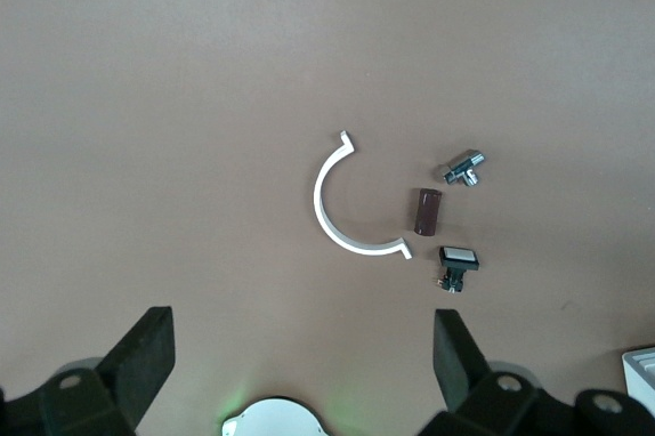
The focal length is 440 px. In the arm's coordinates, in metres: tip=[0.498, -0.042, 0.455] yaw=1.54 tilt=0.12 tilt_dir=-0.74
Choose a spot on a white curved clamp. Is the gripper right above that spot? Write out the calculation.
White curved clamp: pixel (346, 150)
Where the gripper would land: (348, 155)
Error right in the picture ≈ -0.002 m
Error up in the picture ≈ 0.007 m
Picture right, in the arm's axes = (cos(yaw), sin(yaw)) = (cos(1.54), sin(1.54)) = (0.031, 1.000)
Picture up, in the arm's axes = (-sin(yaw), cos(yaw)) = (-1.000, 0.031)
Move = error right × picture right + error up × picture up = -0.002 × (0.031, 1.000) + 0.007 × (-1.000, 0.031) = (-0.007, -0.002) m
Goal = tip + move = (0.498, -0.042) + (-0.007, -0.002) = (0.491, -0.044) m
Distance to move = √((-0.007)² + (-0.002)²) = 0.007 m
Lined up (within 0.02 m)? 0.007 < 0.02, so yes
